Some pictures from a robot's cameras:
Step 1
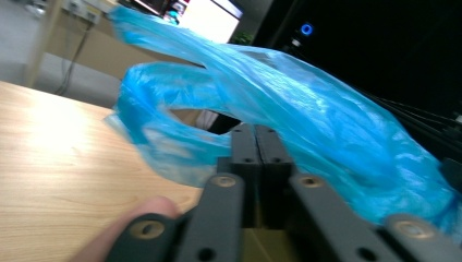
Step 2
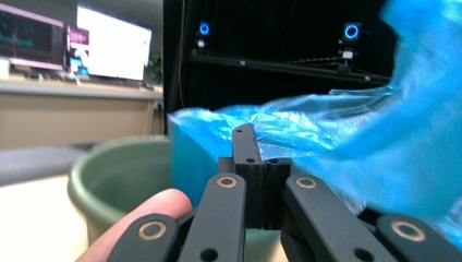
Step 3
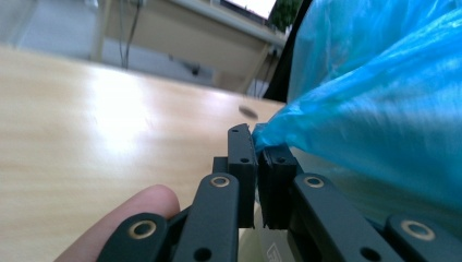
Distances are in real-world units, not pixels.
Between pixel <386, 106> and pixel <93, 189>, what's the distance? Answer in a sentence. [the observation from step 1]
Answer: The Euclidean distance from pixel <386, 106> to pixel <93, 189> measures 119.9 centimetres.
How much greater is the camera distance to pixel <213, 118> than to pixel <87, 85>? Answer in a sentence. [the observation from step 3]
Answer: The front-to-back separation from pixel <87, 85> back to pixel <213, 118> is 8.9 centimetres.
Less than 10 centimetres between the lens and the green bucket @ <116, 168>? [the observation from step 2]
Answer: no
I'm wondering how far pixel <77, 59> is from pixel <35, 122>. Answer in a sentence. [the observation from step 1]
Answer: Measured in 3D, the distance from pixel <35, 122> to pixel <77, 59> is 126.2 centimetres.
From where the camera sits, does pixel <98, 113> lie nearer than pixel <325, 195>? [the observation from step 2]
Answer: no
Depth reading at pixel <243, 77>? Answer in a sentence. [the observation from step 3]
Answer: The camera sees pixel <243, 77> at a depth of 197.9 centimetres.
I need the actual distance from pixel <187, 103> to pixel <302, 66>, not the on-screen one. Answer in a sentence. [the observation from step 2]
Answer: Pixel <187, 103> and pixel <302, 66> are 83.1 centimetres apart.
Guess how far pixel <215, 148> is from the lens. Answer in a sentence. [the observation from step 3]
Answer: The distance from the camera to pixel <215, 148> is 36.5 centimetres.
